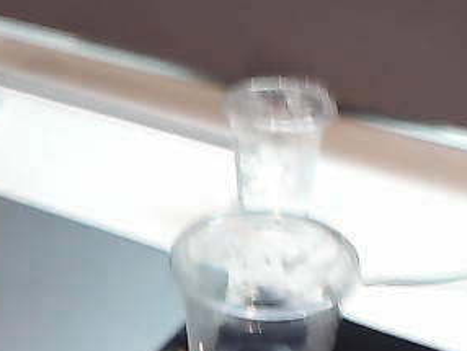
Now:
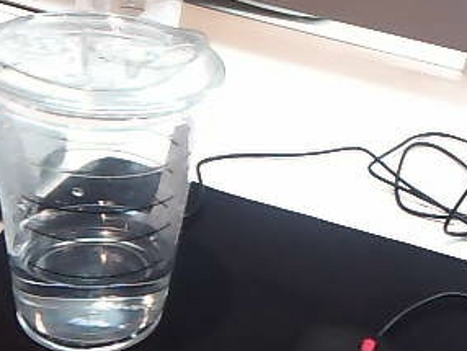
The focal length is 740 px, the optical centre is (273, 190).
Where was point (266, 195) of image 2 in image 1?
[397, 326]
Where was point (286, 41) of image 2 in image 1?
[412, 153]
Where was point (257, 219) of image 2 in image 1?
out of view
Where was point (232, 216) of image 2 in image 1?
[367, 349]
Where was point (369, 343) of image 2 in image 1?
out of view
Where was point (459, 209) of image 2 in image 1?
out of view
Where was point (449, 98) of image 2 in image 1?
out of view
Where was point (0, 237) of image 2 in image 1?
out of view
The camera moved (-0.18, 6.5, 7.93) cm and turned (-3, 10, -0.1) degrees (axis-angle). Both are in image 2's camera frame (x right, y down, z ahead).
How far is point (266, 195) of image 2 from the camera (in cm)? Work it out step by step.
Same point in image 1: (397, 326)
Lens distortion: small
Corrected for the turn = (397, 326) rotated by (3, -10, 0.1) degrees = (266, 285)
Shift in y = 285 - 195 = 90 px
Pixels from centre = 285 - 190 = 95 px
Depth = (focal length · move down - pixels from centre · move ahead) / shift = (740 · 6.5 - 95 · 7.93) / 90 = (4810 - 753.35) / 90 = 4056.65 / 90 = 45.1 cm
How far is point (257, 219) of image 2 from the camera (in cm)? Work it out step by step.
Same point in image 1: out of view, so can't triangulate
Depth ≈ 42.3 cm
